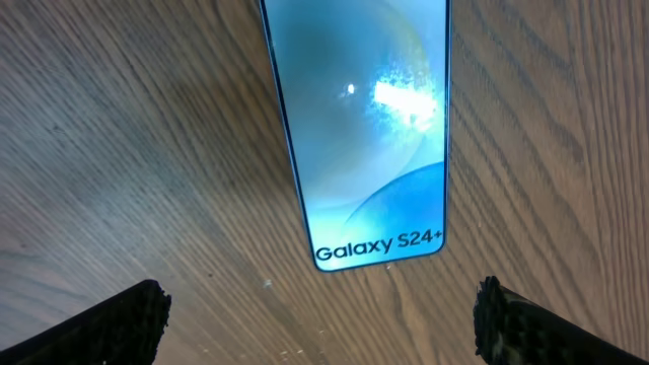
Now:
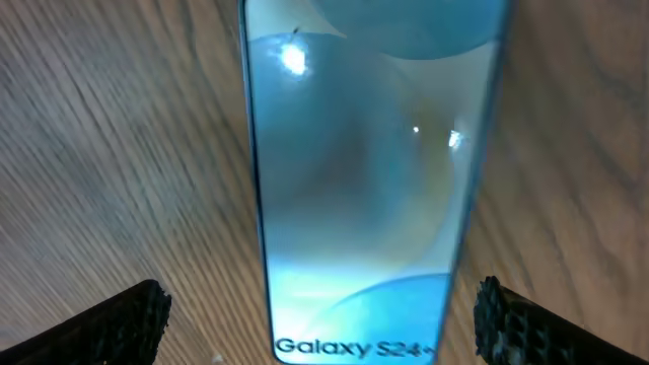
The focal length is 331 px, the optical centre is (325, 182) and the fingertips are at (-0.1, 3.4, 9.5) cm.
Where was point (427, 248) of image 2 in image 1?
[422, 144]
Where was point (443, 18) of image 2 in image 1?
out of view
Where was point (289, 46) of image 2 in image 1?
out of view
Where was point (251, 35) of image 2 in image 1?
out of view
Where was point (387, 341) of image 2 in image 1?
[405, 232]
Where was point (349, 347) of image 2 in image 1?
[375, 244]
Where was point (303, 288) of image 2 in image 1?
[330, 197]
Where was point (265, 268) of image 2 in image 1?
[298, 185]
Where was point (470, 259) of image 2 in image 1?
[456, 150]
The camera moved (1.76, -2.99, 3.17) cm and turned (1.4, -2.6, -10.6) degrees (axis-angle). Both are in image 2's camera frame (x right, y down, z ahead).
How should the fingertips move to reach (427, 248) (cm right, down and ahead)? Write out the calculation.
Match in image 1: (422, 144)
Lens distortion: small
Corrected for the turn = (422, 144) rotated by (-1.4, 2.6, 10.6) degrees = (443, 172)
Disparity in y = 172 - 248 = -76 px
Pixels from centre = 172 - 182 = -10 px
Depth = (focal length * move down - pixels from centre * move ahead) / disparity = (331 * (-2.99) - (-10) * 3.17) / (-76) = (-989.69 - (-31.7)) / (-76) = -957.99 / (-76) = 12.6 cm
Right of the camera = (x - centre x) * depth / focal length = (427 - 325) * 12.6 / 331 = 3.9 cm
Down from the camera = (y - centre y) * depth / focal length = (248 - 182) * 12.6 / 331 = 2.5 cm
From the fingertips = (right, down, depth) - fingertips = (3.9, 2.5, 12.6) - (-0.1, 3.4, 9.5) = (4.0, -0.9, 3.1) cm
Between the fingers? no
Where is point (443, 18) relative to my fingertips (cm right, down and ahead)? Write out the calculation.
Match in image 1: out of view, so can't triangulate
Depth: about 9.0 cm
Right of the camera = (x - centre x) * depth / focal length = (443 - 325) * 9.0 / 331 = 3.2 cm
Down from the camera = (y - centre y) * depth / focal length = (18 - 182) * 9.0 / 331 = -4.5 cm
From the fingertips = (right, down, depth) - fingertips = (3.2, -4.5, 9.0) - (-0.1, 3.4, 9.5) = (3.3, -7.9, -0.5) cm
Between the fingers? no
